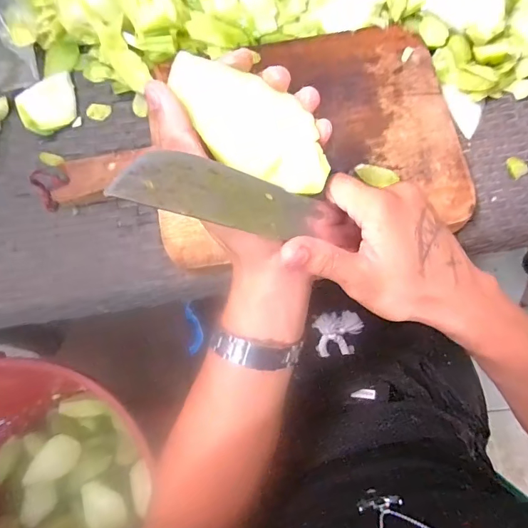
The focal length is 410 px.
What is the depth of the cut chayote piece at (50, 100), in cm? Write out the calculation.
Edge pixels: (18, 116), (76, 95)
Physical size ≈ 6.4 cm
Apparent size = √((76 − 18)² + (116 − 95)²) = 62 px
Distance from the camera = focal length × physical size ÷ apparent size = 410 × 6.4 ÷ 62 = 42.3 cm
